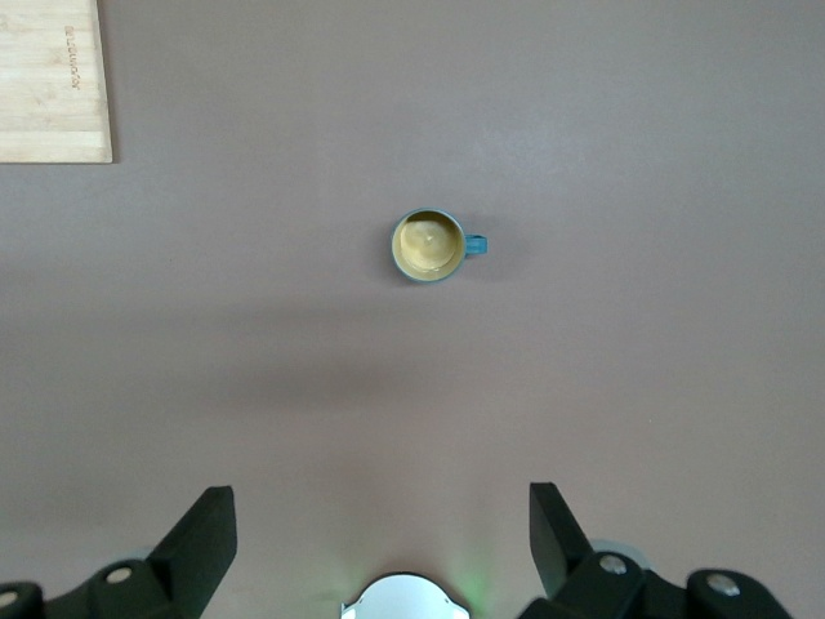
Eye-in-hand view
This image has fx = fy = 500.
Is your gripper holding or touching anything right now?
No, my gripper is open and isn't holding or touching anything.

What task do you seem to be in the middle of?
I can't be sure, but I may be getting ready to pick up the mug ahead of my open gripper.

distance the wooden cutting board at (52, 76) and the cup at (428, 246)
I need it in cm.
It comes to 50.1 centimetres.

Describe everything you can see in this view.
A blue mug with a pale yellowish inside sits on a plain grey surface, with its handle pointing right. Part of a light wooden board with lettering on it shows in the top left corner. The black fingers of my gripper are at the bottom left and right, with a rounded white part between them.

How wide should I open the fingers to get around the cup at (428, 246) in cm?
My estimate is 9.0 centimetres.

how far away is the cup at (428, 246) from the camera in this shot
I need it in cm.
Depth: 61.9 centimetres.

